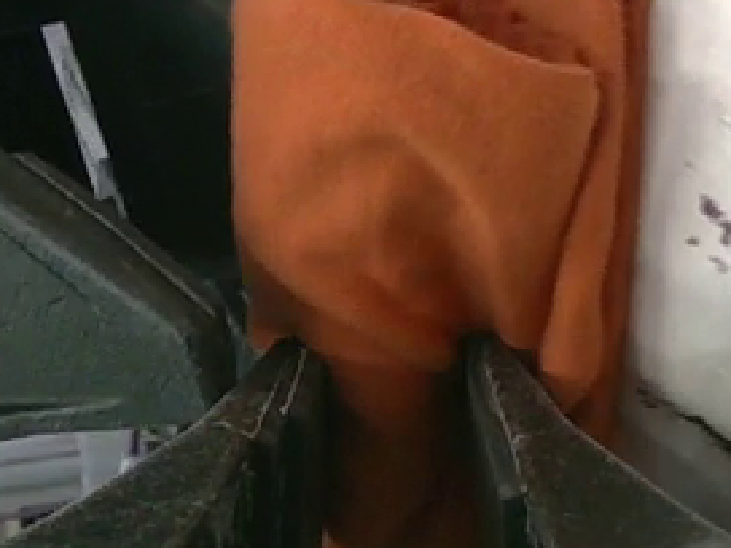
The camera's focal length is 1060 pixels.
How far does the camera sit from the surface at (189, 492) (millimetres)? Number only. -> 91
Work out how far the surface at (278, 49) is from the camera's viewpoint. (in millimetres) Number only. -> 132
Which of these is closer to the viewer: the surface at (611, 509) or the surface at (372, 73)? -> surface at (611, 509)
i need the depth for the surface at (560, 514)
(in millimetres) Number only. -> 83
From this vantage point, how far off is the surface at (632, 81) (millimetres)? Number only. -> 123
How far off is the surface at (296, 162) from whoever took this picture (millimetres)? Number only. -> 133
